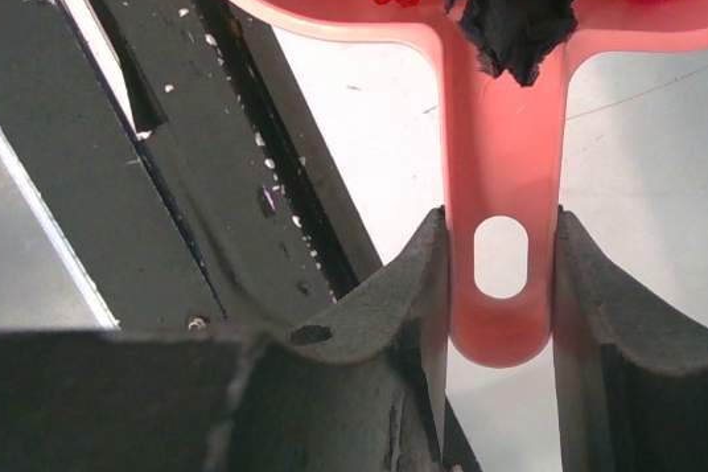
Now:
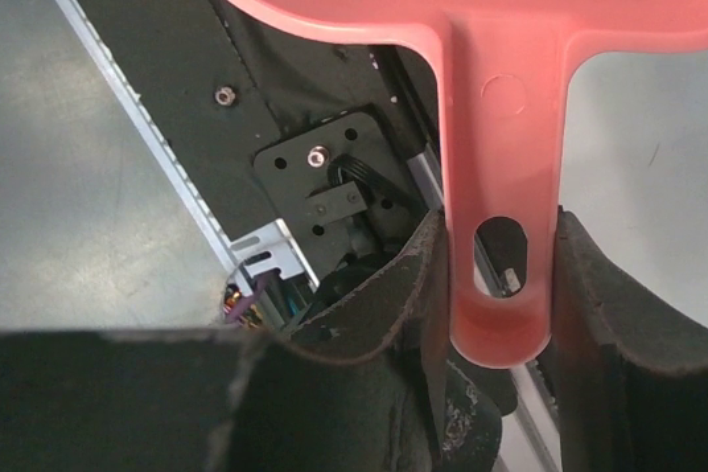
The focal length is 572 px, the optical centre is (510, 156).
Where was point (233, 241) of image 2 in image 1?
hidden
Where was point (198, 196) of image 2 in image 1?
hidden
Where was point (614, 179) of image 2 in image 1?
[551, 398]
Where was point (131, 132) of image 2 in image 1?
hidden
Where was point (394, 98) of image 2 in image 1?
hidden
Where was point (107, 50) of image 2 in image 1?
[92, 282]
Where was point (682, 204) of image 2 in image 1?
hidden
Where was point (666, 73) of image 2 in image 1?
hidden
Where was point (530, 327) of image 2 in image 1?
moved
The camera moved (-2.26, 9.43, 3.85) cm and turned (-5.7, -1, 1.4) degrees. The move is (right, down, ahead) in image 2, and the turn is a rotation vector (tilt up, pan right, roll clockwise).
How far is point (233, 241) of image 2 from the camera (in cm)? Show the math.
Match in image 1: hidden, so can't triangulate
Depth by eye ≈ 30.5 cm
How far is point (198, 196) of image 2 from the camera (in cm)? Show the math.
Match in image 1: hidden, so can't triangulate
Depth by eye ≈ 29.9 cm
